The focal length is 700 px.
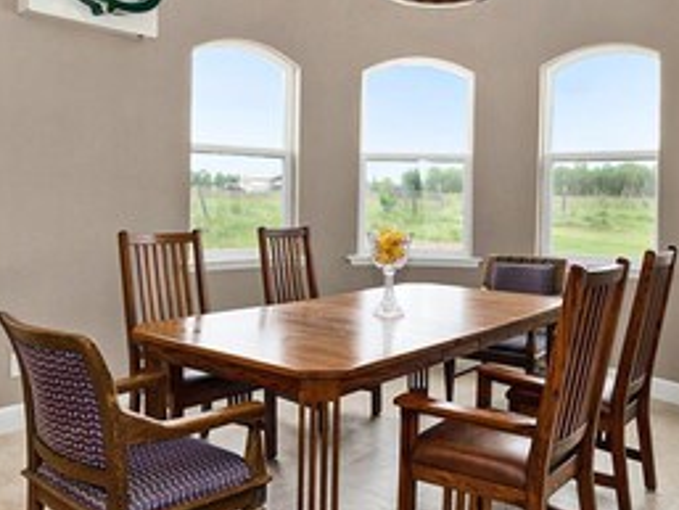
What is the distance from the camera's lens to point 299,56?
4.99m

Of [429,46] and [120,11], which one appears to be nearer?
[120,11]

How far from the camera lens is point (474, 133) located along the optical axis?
202 inches

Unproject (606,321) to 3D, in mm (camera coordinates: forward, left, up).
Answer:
(2220, -855, -202)

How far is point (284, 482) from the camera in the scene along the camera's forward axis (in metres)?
3.18

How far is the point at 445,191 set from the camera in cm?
533

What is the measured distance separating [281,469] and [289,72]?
9.52 feet

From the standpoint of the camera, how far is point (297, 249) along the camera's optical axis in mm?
4017

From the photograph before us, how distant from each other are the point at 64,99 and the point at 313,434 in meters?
2.71

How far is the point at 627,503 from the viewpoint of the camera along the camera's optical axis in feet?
9.05

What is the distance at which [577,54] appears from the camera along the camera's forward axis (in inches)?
185

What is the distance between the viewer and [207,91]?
4750 millimetres

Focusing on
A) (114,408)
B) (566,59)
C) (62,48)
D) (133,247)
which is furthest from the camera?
(566,59)

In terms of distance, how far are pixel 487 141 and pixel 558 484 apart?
327 cm

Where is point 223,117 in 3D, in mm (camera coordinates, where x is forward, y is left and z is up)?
(4844, 793, 970)

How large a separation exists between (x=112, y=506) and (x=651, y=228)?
385cm

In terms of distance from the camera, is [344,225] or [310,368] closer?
[310,368]

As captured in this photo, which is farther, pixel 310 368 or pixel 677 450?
pixel 677 450

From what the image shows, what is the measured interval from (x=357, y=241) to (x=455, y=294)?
1.79 metres

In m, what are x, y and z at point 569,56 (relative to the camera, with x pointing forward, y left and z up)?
(4.75, -1.62, 1.40)

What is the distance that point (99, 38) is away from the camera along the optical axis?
404cm

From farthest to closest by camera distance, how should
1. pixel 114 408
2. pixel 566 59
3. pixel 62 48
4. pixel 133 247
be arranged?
pixel 566 59
pixel 62 48
pixel 133 247
pixel 114 408

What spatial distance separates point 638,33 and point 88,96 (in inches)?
135
